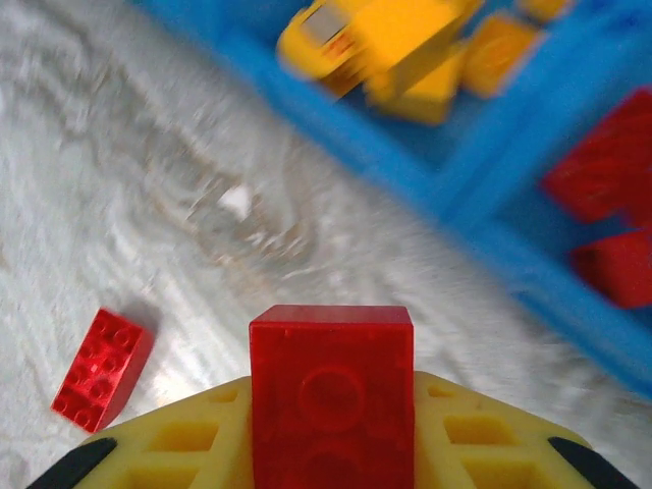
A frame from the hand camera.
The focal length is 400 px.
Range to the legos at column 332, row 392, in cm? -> 7.9
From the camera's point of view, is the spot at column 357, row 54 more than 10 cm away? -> yes
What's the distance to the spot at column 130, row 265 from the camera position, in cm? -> 24.9
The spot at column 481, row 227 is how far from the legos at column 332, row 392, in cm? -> 11.0
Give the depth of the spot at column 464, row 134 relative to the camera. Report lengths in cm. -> 22.4
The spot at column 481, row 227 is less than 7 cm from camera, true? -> no
